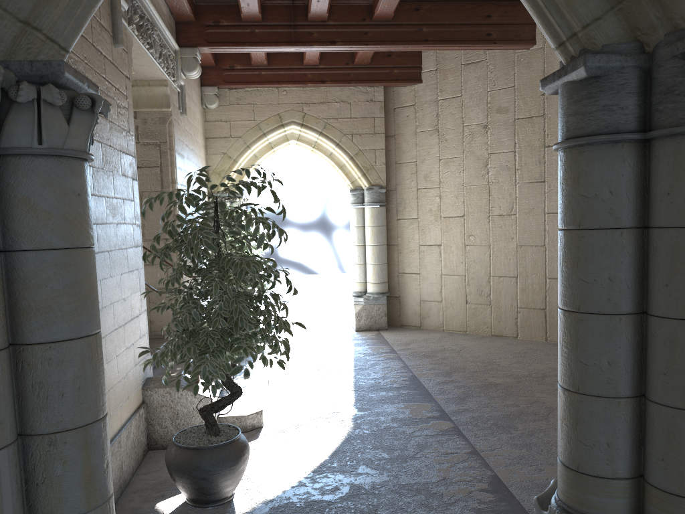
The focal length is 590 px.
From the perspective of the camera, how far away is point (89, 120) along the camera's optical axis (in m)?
1.53

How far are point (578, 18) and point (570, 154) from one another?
35 cm

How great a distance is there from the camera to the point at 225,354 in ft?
9.72

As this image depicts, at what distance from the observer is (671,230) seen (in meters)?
1.50

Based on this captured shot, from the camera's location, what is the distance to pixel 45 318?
57.9 inches

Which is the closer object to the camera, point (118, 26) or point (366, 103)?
point (118, 26)

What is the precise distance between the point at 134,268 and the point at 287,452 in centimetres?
141

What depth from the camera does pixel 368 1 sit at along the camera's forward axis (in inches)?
211

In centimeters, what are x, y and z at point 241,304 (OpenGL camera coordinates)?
(-45, -9, -262)

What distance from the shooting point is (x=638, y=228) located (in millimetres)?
1585

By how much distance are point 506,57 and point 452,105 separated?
0.76m

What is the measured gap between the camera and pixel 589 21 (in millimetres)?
1537

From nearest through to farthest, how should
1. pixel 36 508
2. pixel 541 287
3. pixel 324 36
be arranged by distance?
pixel 36 508 → pixel 324 36 → pixel 541 287

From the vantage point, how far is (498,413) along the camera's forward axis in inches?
159

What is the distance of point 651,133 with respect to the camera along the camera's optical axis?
151cm

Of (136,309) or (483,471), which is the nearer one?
(483,471)

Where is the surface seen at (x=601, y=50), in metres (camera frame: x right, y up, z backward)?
(0.68, 0.61, -1.55)

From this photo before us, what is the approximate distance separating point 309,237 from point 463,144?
3.10 m

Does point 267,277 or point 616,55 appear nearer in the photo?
point 616,55

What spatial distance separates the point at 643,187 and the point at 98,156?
245cm

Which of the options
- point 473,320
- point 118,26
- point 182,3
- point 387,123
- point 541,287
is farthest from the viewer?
point 387,123

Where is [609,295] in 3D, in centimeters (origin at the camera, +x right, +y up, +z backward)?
(72, -3, -161)

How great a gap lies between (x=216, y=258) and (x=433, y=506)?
5.15 ft
